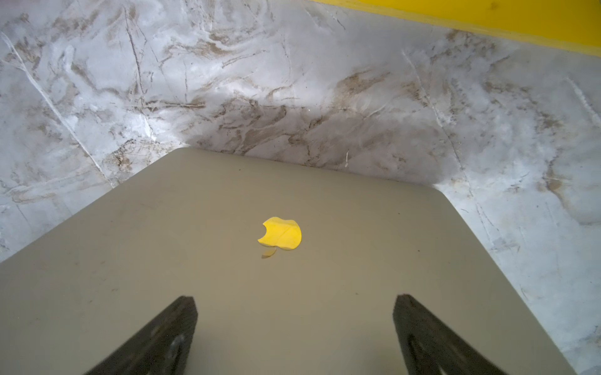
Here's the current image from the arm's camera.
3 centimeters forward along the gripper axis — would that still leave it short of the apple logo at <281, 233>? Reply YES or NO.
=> YES
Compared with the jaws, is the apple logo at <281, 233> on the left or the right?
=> left
